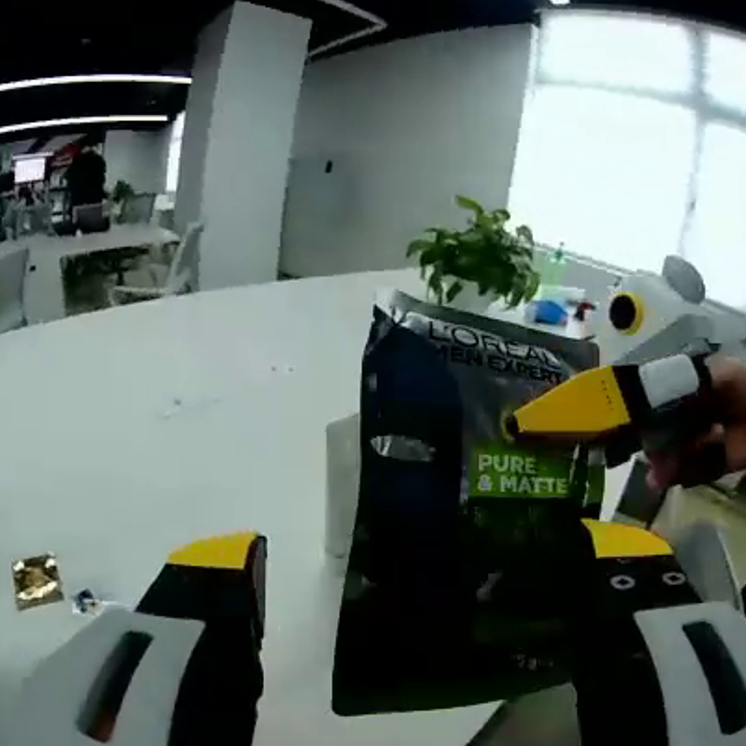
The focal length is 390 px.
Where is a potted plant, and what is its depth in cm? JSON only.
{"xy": [475, 266], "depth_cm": 103.9}
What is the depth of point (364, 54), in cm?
287.0
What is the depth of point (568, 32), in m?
1.871
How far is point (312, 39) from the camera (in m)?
2.921
